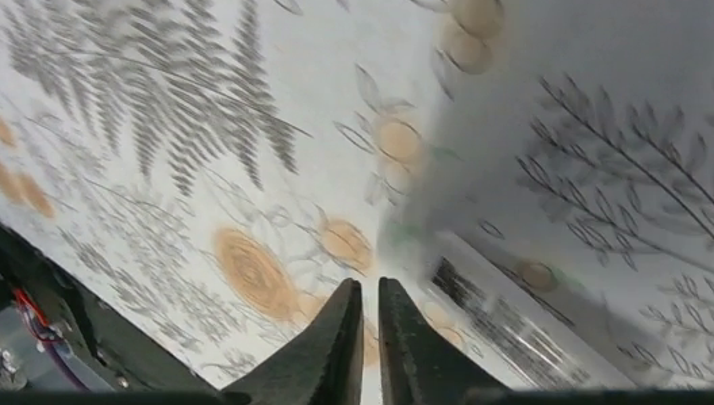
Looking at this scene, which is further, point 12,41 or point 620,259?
point 12,41

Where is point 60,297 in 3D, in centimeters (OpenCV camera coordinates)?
(-18.3, 5.8, 36.2)

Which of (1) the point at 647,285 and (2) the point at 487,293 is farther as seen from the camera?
(2) the point at 487,293

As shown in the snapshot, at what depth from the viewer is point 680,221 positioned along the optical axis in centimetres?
10.1

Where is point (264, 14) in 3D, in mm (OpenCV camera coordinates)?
(-22, -44, 139)

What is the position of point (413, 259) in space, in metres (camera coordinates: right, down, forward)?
(0.015, 0.015, 0.151)

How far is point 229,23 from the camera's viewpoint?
0.487 feet

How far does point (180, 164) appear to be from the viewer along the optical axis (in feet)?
0.658

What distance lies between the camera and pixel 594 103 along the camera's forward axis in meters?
0.100

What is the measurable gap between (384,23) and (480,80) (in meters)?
0.023

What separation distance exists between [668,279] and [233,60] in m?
0.115

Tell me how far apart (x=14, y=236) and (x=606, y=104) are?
40.3 cm

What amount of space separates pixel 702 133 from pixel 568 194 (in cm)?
2.7

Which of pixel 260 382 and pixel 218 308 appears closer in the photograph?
pixel 260 382

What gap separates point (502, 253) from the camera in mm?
131

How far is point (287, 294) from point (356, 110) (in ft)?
0.289

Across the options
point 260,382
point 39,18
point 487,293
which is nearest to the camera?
point 260,382

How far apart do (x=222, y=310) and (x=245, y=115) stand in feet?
0.357

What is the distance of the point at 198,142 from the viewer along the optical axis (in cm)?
18.7

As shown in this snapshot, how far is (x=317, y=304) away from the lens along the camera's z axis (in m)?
0.120

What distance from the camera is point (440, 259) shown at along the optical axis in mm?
145

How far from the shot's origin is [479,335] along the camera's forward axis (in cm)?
15.1

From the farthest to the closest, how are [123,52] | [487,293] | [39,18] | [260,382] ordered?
[39,18] → [123,52] → [487,293] → [260,382]
